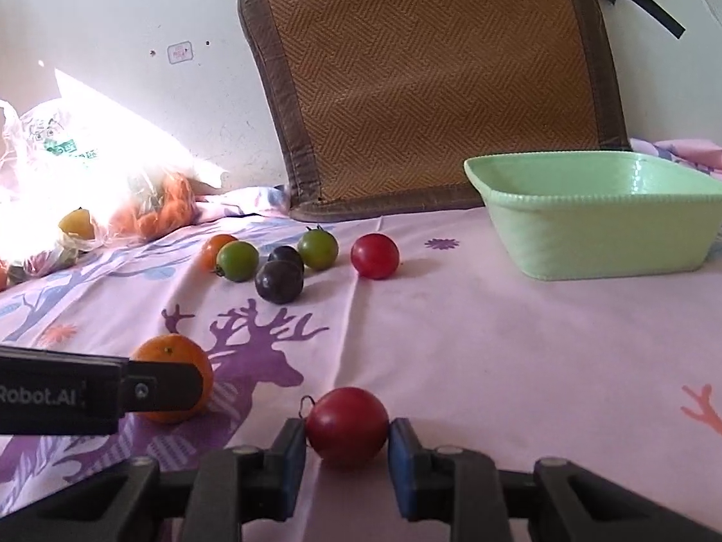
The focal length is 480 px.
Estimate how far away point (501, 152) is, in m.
0.488
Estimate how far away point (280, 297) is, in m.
0.287
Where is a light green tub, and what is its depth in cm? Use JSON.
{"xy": [567, 213], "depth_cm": 23.1}
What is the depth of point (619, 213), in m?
0.224
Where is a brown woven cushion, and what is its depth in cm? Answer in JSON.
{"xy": [413, 44], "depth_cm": 44.8}
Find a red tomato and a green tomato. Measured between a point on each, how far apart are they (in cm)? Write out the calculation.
Red tomato: at (374, 253), depth ~ 29.5 cm
Green tomato: at (317, 247), depth ~ 32.5 cm
Gap in the image plane ~ 3.8 cm
Depth gap = 32.5 - 29.5 = 3.0 cm
Straight-line distance = sqrt(gap in the image plane**2 + depth gap**2) = sqrt(3.8**2 + 3.0**2) = 4.8 cm
